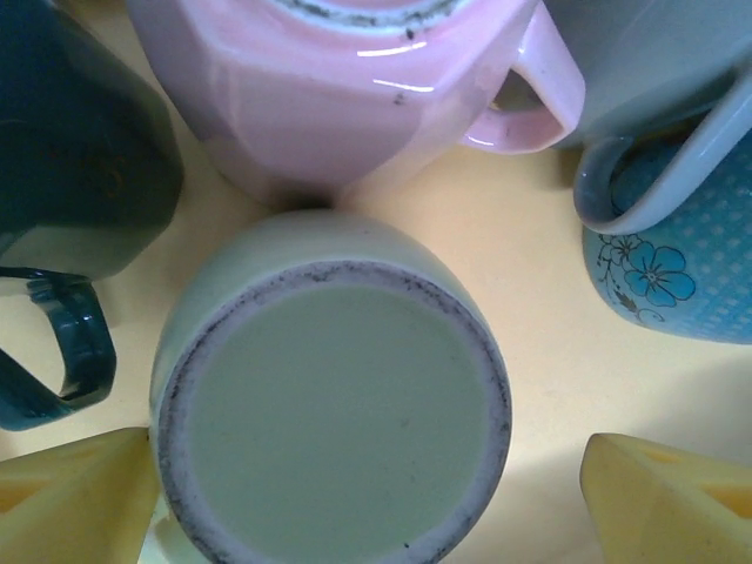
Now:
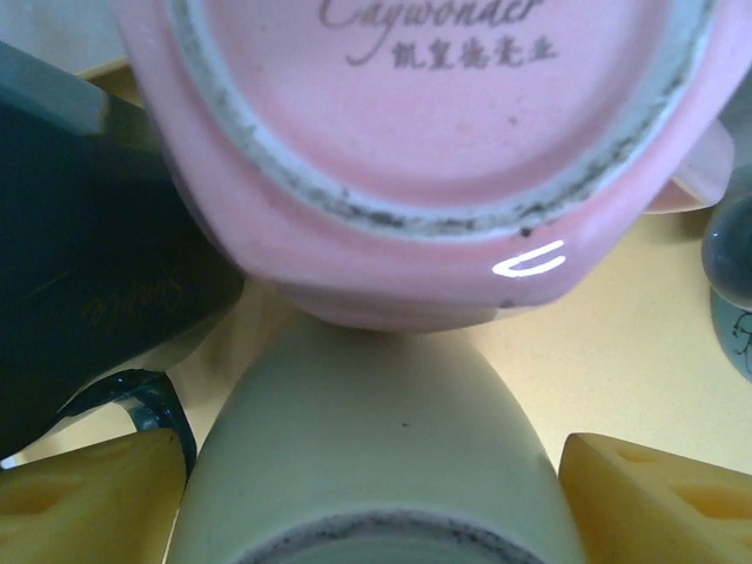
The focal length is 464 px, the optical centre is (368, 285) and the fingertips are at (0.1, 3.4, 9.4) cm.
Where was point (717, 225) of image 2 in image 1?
[584, 166]
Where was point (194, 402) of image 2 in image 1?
[127, 318]
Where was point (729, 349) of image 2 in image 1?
[594, 278]
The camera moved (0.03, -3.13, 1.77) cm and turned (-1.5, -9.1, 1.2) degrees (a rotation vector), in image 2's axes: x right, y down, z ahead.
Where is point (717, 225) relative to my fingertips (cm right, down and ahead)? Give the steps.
Same point in image 1: (584, 166)
Lens distortion: small
With the camera's turn undone = (584, 166) rotated by (1.5, 9.1, -1.2) degrees = (681, 135)
Shift in y = 135 - 225 = -90 px
Pixels from centre = 135 - 285 = -150 px
Depth = (focal length * move down - pixels from centre * move ahead) / shift = (464 * (-3.13) - (-150) * 1.77) / (-90) = (-1452.32 - (-265.5)) / (-90) = -1186.82 / (-90) = 13.2 cm
Right of the camera = (x - centre x) * depth / focal length = (717 - 368) * 13.2 / 464 = 9.9 cm
Down from the camera = (y - centre y) * depth / focal length = (225 - 285) * 13.2 / 464 = -1.7 cm
From the fingertips = (right, down, depth) - fingertips = (9.9, -1.7, 13.2) - (0.1, 3.4, 9.4) = (9.8, -5.1, 3.8) cm
Between the fingers? no
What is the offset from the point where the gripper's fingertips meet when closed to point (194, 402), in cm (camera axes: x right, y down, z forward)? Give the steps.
Same point in image 1: (127, 318)
Lens distortion: small
With the camera's turn undone = (127, 318) rotated by (1.5, 9.1, -1.2) degrees = (215, 308)
Shift in y = 308 - 402 = -94 px
Pixels from centre = 308 - 285 = 23 px
Depth = (focal length * move down - pixels from centre * move ahead) / shift = (464 * (-3.13) - 23 * 1.77) / (-94) = (-1452.32 - 40.71) / (-94) = -1493.03 / (-94) = 15.9 cm
Right of the camera = (x - centre x) * depth / focal length = (194 - 368) * 15.9 / 464 = -6.0 cm
Down from the camera = (y - centre y) * depth / focal length = (402 - 285) * 15.9 / 464 = 4.0 cm
From the fingertips = (right, down, depth) - fingertips = (-6.0, 4.0, 15.9) - (0.1, 3.4, 9.4) = (-6.1, 0.6, 6.5) cm
Between the fingers? no
